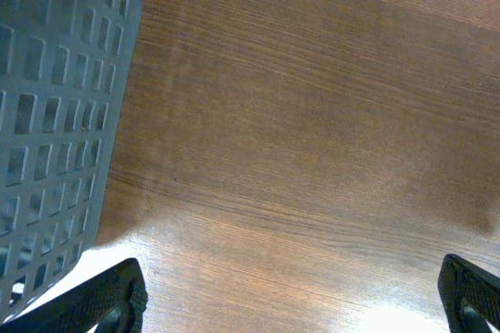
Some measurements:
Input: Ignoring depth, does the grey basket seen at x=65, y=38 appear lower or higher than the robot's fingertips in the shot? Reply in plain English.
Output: The grey basket seen at x=65, y=38 is higher in the shot.
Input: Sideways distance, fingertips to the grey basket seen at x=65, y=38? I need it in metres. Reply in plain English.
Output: The left/right gap between the gripper fingers and the grey basket measures 0.170 metres left.
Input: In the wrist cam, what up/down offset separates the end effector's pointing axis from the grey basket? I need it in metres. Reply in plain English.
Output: Seen from the wrist camera, the grey basket sits off the gripper axis vertically, at 0.061 metres up.
